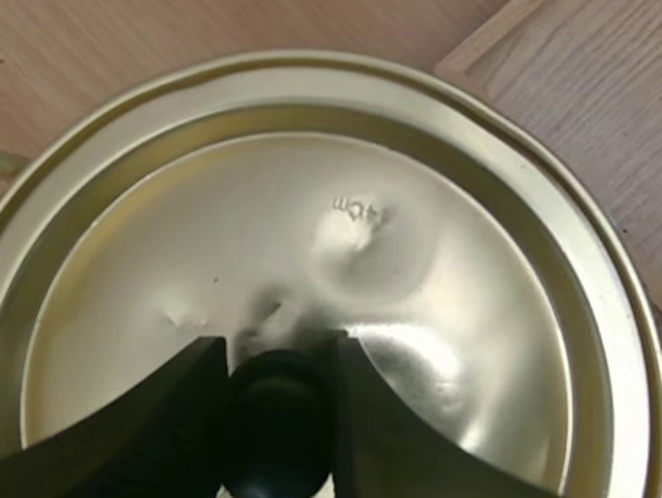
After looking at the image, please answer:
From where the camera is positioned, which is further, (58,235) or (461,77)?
(461,77)

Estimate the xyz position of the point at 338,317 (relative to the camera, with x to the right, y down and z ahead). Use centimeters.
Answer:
(0.2, 1.7, 14.1)

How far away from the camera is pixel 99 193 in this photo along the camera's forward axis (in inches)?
5.46

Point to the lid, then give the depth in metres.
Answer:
(445, 300), 0.140 metres

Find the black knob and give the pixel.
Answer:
(279, 427)

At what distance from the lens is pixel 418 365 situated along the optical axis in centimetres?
14.0

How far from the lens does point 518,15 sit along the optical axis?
195 millimetres

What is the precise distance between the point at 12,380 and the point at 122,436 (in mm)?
75

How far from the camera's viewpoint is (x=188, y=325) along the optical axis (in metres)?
0.143

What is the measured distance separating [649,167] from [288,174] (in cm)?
14.6

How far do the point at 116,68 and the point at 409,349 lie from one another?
0.525 ft

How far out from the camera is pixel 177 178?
142mm

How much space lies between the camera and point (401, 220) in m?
0.140

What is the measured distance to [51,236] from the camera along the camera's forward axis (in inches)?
5.40

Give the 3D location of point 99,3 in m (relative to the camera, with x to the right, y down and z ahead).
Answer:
(-0.092, -0.097, 0.219)

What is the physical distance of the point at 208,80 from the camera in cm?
13.6

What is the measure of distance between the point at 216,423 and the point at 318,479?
0.078 feet
